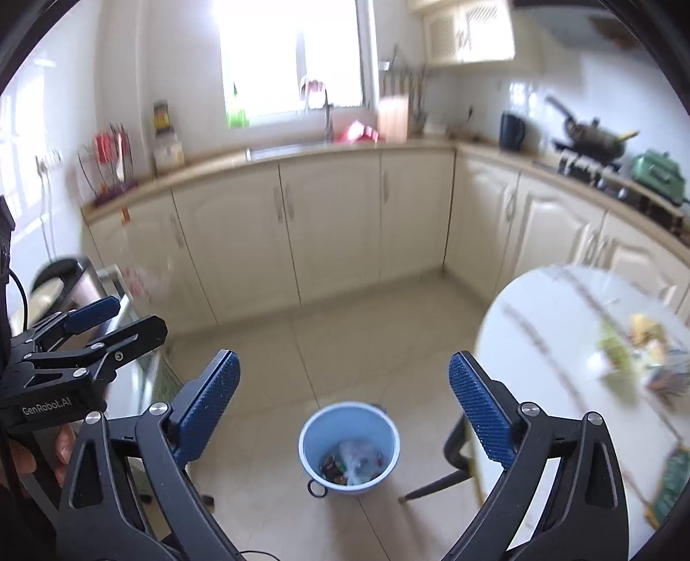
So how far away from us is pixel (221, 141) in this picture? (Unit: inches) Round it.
47 in
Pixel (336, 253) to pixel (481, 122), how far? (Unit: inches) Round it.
54 in
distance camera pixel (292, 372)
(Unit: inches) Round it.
40 in
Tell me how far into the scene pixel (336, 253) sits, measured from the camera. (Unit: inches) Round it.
47 in
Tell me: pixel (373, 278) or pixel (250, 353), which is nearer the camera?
pixel (250, 353)
